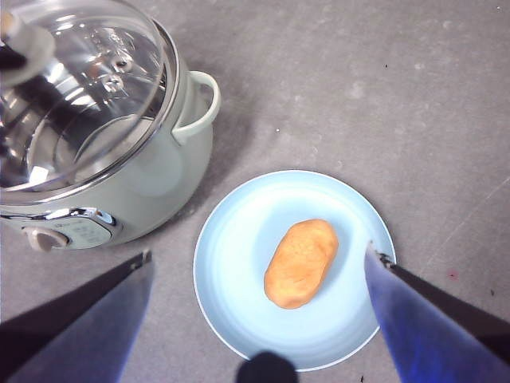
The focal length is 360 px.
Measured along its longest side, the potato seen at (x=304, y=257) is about 0.090 m.
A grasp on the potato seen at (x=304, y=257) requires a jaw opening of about 0.049 m.
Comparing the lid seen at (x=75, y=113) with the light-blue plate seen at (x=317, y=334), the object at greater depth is the lid.
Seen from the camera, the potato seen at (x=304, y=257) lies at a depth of 0.322 m.
